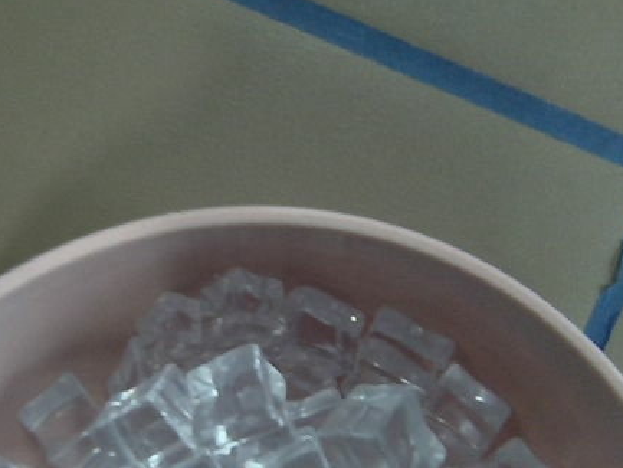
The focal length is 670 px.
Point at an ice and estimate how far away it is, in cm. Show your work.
Pixel: (468, 415)
Endpoints: (429, 394), (490, 443)
Span in pixels = sqrt((490 - 429)**2 + (443 - 394)**2) = 78 px
True span ~ 2.0 cm
Distance from the camera = focal length * true span / span in pixels = 670 * 2.0 / 78 = 17.2 cm
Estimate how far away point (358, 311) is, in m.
0.183
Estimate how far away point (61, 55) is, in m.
0.223
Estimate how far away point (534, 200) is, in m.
0.233
